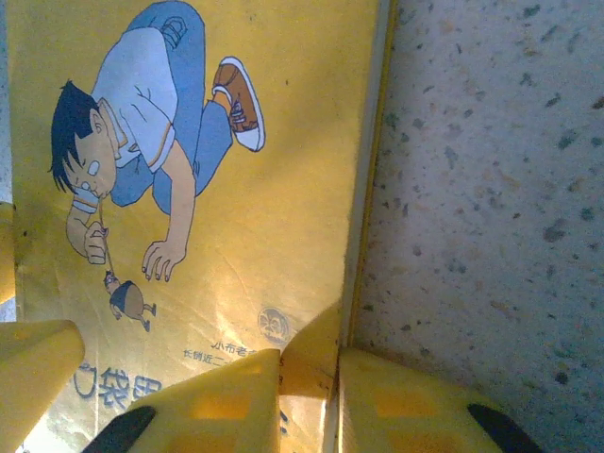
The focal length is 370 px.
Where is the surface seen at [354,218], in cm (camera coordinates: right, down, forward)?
(1.1, -0.3, 7.9)

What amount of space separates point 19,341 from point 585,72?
13.9 centimetres

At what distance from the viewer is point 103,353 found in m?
0.13

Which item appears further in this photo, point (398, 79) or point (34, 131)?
point (34, 131)

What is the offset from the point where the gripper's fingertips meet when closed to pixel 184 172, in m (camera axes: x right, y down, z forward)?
(-0.033, -0.050, 0.006)

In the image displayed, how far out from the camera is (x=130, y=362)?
12.1cm

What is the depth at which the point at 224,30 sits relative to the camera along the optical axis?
0.285 feet

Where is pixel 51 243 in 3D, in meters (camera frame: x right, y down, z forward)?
(-0.094, 0.005, 0.136)

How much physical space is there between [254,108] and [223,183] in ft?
0.07

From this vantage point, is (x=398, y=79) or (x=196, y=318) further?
(x=196, y=318)

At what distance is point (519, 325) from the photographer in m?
0.07

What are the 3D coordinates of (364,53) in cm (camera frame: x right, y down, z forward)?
(1.2, -3.5, 7.3)

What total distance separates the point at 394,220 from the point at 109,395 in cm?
11.7

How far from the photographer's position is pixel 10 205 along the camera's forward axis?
15.4 cm

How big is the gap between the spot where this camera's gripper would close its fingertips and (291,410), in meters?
0.01

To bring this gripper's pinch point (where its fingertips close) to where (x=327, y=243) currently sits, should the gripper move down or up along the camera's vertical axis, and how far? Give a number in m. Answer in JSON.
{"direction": "up", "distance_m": 0.032}

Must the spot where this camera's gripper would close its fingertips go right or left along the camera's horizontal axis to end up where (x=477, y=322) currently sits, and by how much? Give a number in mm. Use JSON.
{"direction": "right", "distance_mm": 34}

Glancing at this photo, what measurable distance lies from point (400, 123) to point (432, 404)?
56 millimetres

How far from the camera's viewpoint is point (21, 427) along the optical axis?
0.10 m

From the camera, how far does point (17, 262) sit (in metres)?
0.15

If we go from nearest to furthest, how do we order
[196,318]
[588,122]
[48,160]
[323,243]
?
1. [588,122]
2. [323,243]
3. [196,318]
4. [48,160]

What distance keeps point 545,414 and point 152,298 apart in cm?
10.2

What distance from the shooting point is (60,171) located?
127 millimetres

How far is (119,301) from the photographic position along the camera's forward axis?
0.394 feet

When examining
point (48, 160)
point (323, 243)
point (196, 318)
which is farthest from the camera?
point (48, 160)

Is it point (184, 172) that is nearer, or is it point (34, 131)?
point (184, 172)

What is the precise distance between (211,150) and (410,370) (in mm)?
69
